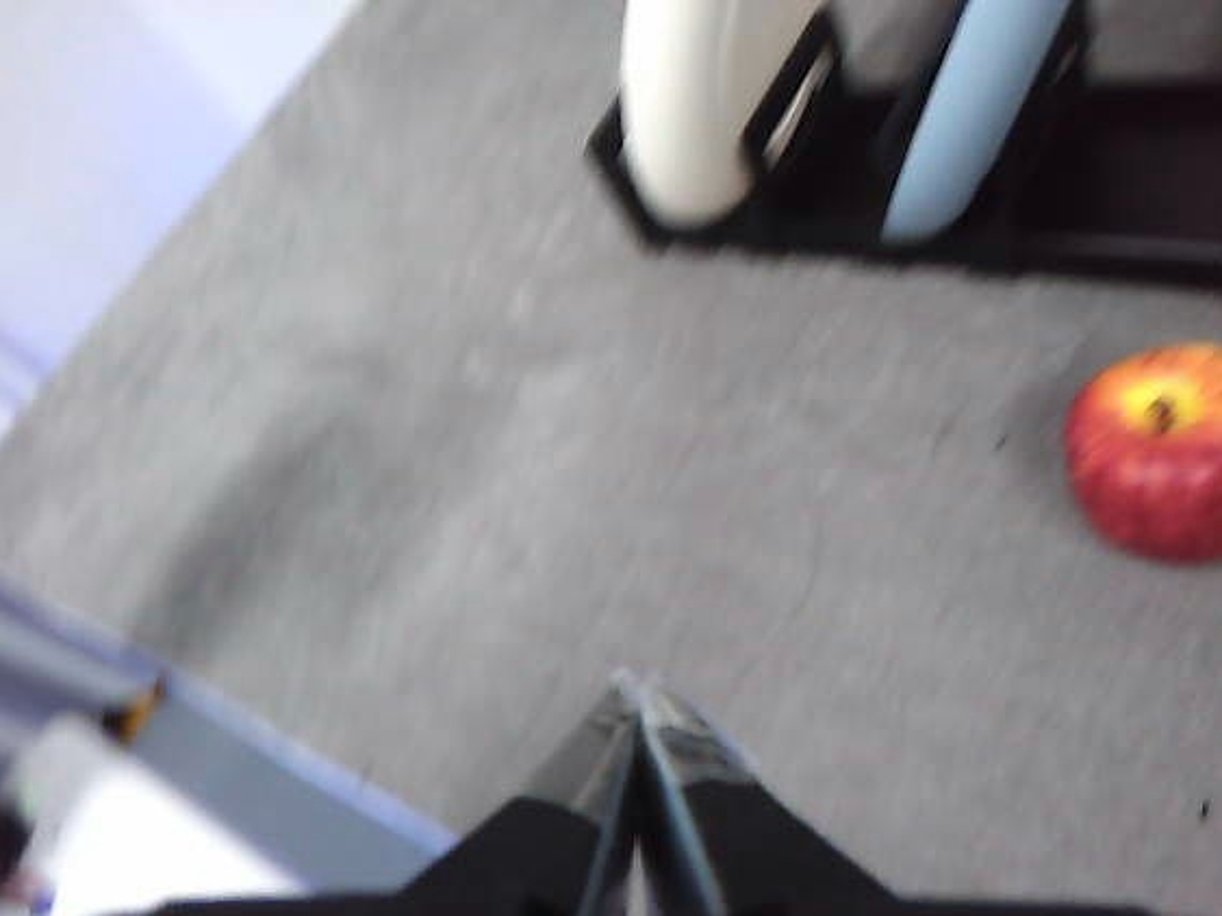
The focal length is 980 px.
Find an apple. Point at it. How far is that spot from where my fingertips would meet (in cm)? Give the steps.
Where the fingertips would meet: at (639, 706), depth ≈ 13.4 cm
Apple: at (1179, 435), depth ≈ 32.1 cm
Forward = object depth - fingertip depth = 32.1 - 13.4 = 18.7 cm
Right of the fingertips ≈ 17.6 cm
Down from the fingertips ≈ -5.3 cm
Total distance = sqrt(forward^2 + right^2 + down^2) = sqrt(18.7^2 + 17.6^2 + (-5.3)^2) = 26.2 cm
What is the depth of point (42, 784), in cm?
57.4
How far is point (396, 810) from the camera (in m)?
0.46
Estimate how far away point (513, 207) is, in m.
0.67
